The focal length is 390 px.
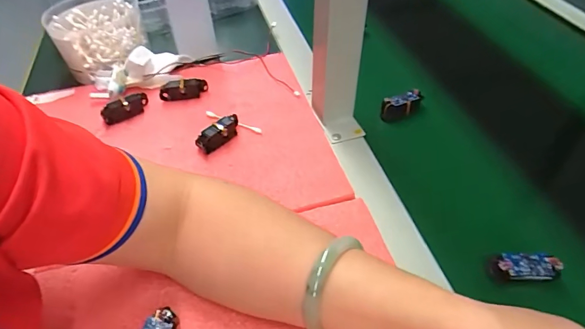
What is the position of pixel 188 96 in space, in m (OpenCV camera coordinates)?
(-0.126, -0.082, 0.472)

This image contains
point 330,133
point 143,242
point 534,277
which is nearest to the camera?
point 143,242

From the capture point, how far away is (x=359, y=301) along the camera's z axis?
0.242 metres

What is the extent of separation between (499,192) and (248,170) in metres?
0.347

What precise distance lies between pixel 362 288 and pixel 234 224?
0.313 ft

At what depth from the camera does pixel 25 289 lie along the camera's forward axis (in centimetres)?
25.3

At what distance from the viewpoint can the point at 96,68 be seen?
506 millimetres

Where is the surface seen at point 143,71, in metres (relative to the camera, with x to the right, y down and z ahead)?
(-0.185, -0.115, 0.481)

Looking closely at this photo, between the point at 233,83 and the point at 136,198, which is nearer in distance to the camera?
the point at 136,198

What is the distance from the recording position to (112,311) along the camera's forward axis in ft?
0.988

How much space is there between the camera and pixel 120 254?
277 millimetres

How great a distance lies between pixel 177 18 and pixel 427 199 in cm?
43.1

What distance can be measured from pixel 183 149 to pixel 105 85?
16.0cm

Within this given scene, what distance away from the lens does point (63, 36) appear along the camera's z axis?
1.559 feet

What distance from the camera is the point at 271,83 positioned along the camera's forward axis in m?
0.490

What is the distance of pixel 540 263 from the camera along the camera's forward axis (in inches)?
12.01

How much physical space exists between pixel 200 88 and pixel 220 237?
0.257m

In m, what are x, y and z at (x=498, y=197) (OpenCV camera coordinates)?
(0.278, 0.044, 0.525)

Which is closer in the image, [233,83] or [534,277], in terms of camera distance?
[534,277]

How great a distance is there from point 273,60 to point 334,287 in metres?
0.353

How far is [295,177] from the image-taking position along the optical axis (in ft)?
1.243

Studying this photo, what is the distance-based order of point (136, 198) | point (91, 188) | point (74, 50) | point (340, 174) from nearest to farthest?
1. point (91, 188)
2. point (136, 198)
3. point (340, 174)
4. point (74, 50)

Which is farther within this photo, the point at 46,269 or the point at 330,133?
the point at 330,133
